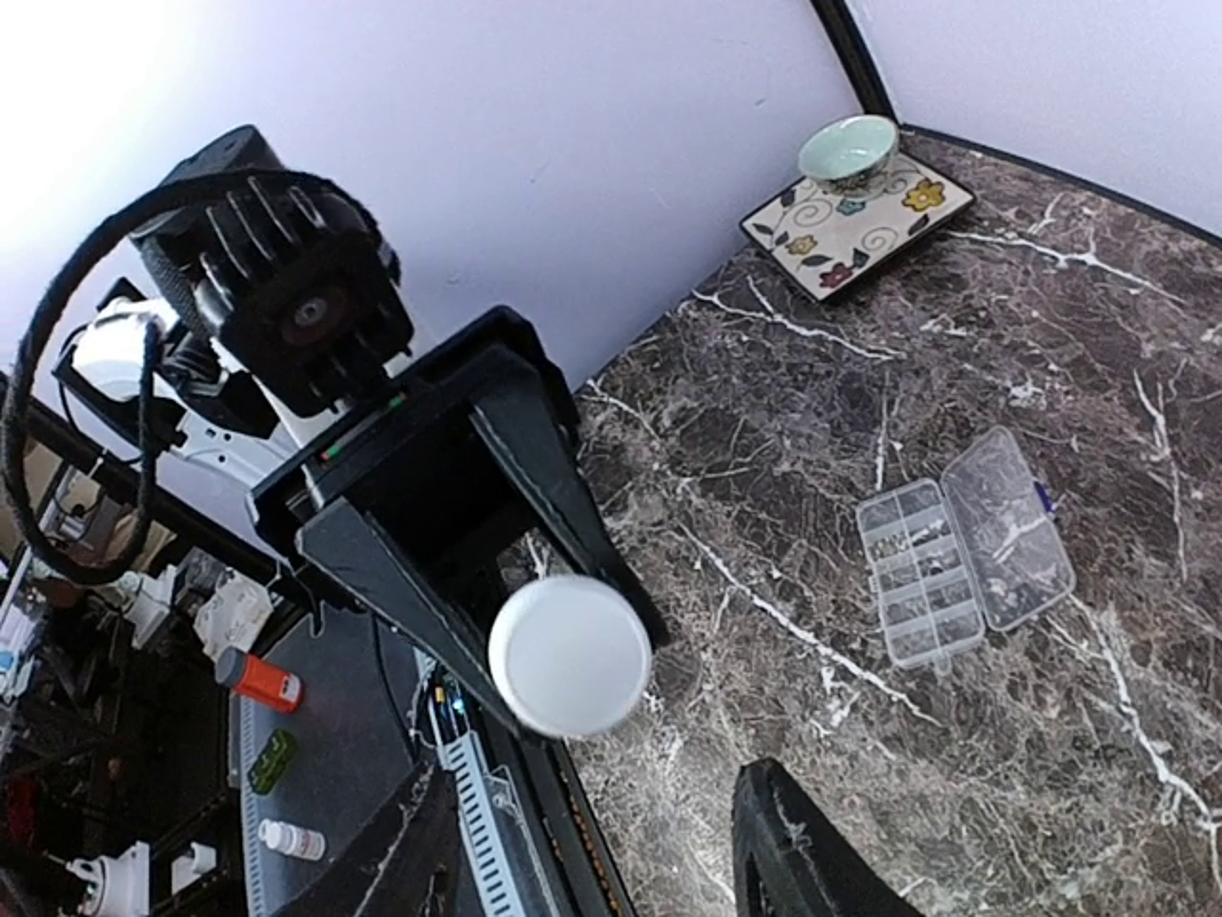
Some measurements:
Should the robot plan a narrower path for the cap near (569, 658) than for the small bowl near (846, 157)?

Yes

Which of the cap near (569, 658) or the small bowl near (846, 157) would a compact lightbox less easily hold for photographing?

The small bowl

